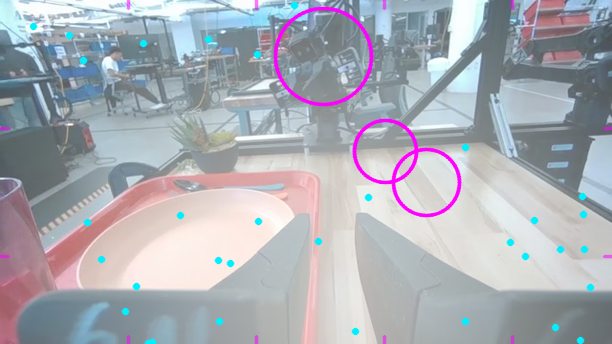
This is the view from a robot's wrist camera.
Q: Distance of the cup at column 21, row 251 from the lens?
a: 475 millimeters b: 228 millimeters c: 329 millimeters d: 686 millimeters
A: b: 228 millimeters
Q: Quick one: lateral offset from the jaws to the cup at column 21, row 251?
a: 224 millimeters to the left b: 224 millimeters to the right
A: a: 224 millimeters to the left
